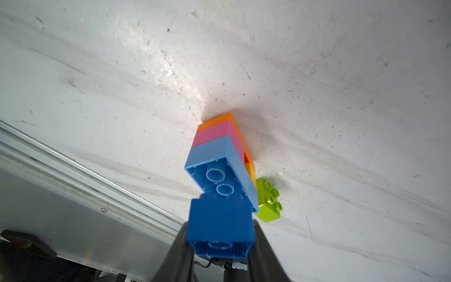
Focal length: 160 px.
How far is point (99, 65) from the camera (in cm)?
10.0
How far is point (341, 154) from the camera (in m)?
0.139
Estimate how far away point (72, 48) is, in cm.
9.6
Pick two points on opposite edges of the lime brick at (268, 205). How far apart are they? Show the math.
True span ≈ 4.5 cm
Edge pixels: (268, 222), (269, 183)
Span in the image = √((269 - 268)² + (222 - 183)²) = 39 px
